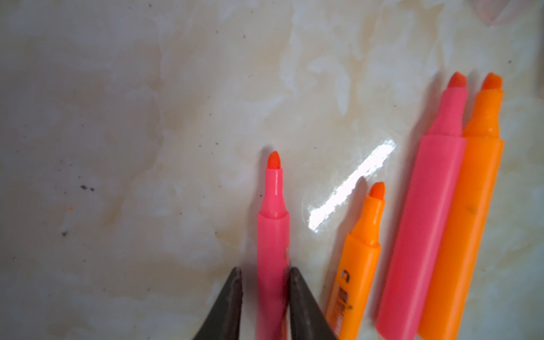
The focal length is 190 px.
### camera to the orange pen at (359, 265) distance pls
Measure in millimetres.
85mm

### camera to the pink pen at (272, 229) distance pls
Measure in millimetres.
82mm

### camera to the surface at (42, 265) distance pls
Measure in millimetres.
95mm

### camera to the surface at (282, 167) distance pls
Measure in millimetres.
92mm

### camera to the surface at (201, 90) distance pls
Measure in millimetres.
87mm

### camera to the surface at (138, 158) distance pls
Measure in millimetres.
90mm

